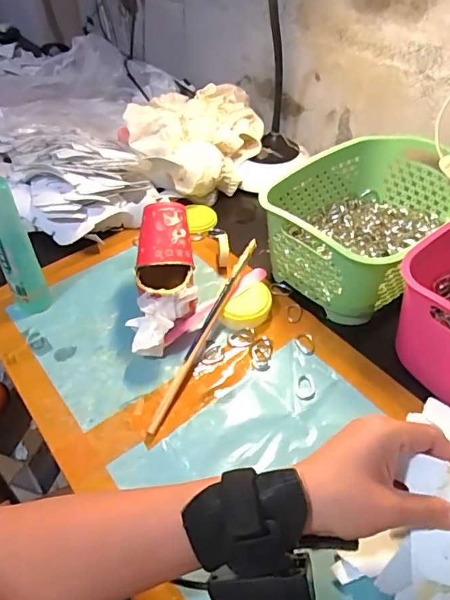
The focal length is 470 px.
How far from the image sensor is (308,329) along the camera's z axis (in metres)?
0.58

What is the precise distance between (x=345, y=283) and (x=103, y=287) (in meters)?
0.32

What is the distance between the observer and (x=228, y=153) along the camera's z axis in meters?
0.77

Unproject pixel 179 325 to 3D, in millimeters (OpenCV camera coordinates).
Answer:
(-54, 29, 562)

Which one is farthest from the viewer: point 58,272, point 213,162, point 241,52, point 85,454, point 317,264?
point 241,52

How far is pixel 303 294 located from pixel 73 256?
1.083 feet

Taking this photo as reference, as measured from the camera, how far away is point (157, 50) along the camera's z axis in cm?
103.8

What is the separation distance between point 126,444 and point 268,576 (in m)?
0.19

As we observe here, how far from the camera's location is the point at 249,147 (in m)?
0.79

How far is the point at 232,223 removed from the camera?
30.89 inches

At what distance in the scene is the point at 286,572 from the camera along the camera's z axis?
33.8 cm

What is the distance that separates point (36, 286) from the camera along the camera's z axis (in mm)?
578

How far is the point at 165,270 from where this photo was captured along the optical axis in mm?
542

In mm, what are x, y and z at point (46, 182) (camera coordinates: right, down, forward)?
(-267, -175, 687)

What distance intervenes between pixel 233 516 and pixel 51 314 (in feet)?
1.26

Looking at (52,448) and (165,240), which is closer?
(52,448)

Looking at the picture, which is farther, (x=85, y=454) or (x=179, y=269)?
(x=179, y=269)

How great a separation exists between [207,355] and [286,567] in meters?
0.25

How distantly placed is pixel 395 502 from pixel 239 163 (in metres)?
0.59

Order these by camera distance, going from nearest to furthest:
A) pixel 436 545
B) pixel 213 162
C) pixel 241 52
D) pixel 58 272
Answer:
pixel 436 545 → pixel 58 272 → pixel 213 162 → pixel 241 52

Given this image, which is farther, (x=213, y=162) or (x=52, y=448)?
(x=213, y=162)

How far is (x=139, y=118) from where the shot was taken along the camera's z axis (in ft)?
2.32

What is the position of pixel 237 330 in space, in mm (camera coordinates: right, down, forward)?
(14, 36, 584)
